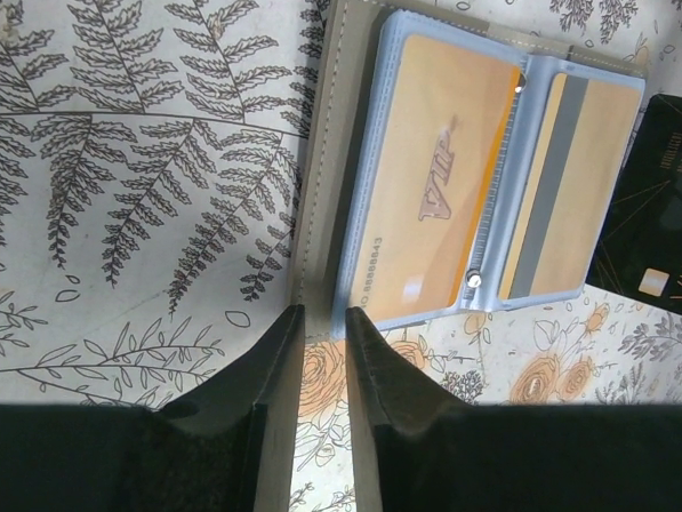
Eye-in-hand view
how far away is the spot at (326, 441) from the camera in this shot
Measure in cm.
Roughly 18.3 centimetres.
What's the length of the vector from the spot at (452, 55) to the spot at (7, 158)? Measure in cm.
Roughly 11.0 centimetres.
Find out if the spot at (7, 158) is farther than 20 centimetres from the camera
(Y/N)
N.
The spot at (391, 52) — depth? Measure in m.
Roughly 0.122 metres.
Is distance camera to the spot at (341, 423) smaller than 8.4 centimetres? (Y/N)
N.
